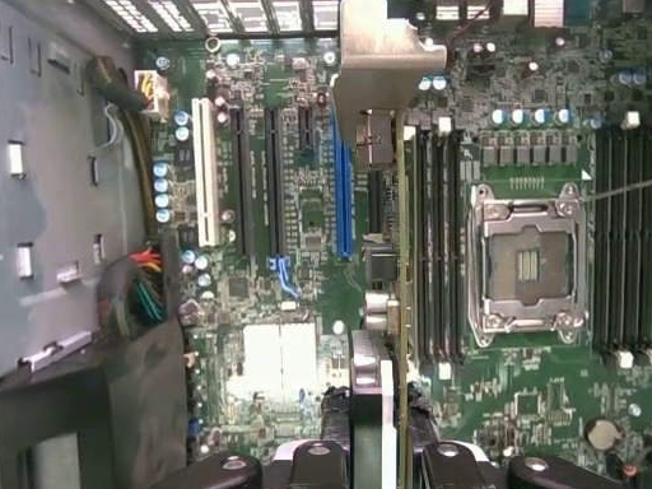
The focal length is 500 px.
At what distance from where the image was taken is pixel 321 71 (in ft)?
1.003

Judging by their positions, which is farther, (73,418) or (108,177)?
(108,177)

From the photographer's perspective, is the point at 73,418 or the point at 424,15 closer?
the point at 73,418

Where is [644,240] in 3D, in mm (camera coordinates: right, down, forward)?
(203, -3, 306)

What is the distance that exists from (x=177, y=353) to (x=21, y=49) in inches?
6.51

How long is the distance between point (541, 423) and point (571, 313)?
0.075 meters

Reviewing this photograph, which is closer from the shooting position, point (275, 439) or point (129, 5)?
point (129, 5)

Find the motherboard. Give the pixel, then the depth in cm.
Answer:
[288,201], 31.0 cm

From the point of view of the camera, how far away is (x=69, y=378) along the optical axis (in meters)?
0.190

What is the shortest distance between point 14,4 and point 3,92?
0.036 metres

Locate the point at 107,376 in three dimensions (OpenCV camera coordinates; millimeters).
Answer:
(-88, 53, 204)

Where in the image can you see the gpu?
[378,330]

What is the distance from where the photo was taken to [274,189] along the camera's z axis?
1.007 feet

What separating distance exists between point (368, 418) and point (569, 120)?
251mm

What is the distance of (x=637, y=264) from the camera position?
30.8cm

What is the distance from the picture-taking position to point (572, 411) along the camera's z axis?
12.52 inches

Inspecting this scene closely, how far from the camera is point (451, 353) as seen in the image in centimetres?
31.3

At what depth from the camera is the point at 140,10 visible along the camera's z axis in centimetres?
26.2

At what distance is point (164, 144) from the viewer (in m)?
0.309
